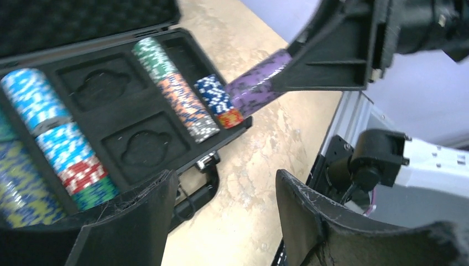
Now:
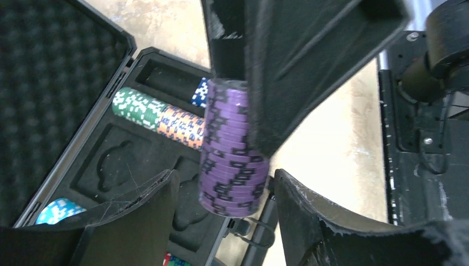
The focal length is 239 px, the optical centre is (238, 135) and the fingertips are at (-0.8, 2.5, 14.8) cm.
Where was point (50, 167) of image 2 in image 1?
[48, 45]
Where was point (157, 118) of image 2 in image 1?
[166, 74]
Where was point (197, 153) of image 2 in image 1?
[176, 117]
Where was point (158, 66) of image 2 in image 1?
[183, 46]
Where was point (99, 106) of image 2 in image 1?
[123, 36]
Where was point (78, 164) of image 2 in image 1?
[75, 61]
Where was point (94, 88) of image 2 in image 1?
[129, 23]
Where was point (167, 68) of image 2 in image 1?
[189, 51]
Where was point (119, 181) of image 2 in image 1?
[97, 97]
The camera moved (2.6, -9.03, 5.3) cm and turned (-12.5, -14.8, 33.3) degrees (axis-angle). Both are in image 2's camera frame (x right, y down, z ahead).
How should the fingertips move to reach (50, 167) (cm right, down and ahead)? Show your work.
Same point in image 1: (48, 45)
Lens distortion: small
Without the rotation = (48, 45) rotated by (12.5, 14.8, -33.3) degrees = (96, 98)
Parallax in y = 98 − 167 = -69 px
Pixels from centre = 98 − 135 = -37 px
Depth = (focal length × move down − pixels from centre × move ahead) / parallax = (239 × (-9.03) − (-37) × 5.3) / (-69) = (-2158.17 − (-196.1)) / (-69) = -1962.07 / (-69) = 28.4 cm
Right of the camera ≈ -22.7 cm
Down from the camera ≈ 3.8 cm
Offset = (right, down, depth) − fingertips = (-22.7, 3.8, 28.4) − (-0.8, 2.5, 14.8) = (-21.9, 1.3, 13.6) cm
Is that point where the fingertips would close? no
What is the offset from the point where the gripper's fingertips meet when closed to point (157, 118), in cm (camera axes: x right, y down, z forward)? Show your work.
Same point in image 1: (166, 74)
Lens distortion: small
Without the rotation = (166, 74) rotated by (12.5, 14.8, -33.3) degrees = (188, 57)
Parallax in y = 57 − 118 = -61 px
Pixels from centre = 57 − 135 = -78 px
Depth = (focal length × move down − pixels from centre × move ahead) / parallax = (239 × (-9.03) − (-78) × 5.3) / (-61) = (-2158.17 − (-413.4)) / (-61) = -1744.77 / (-61) = 28.6 cm
Right of the camera = (x − centre x) × depth / focal length = (157 − 238) × 28.6 / 239 = -9.7 cm
Down from the camera = (y − centre y) × depth / focal length = (118 − 135) × 28.6 / 239 = -2.0 cm
Offset = (right, down, depth) − fingertips = (-9.7, -2.0, 28.6) − (-0.8, 2.5, 14.8) = (-8.9, -4.5, 13.8) cm
Is that point where the fingertips would close? no
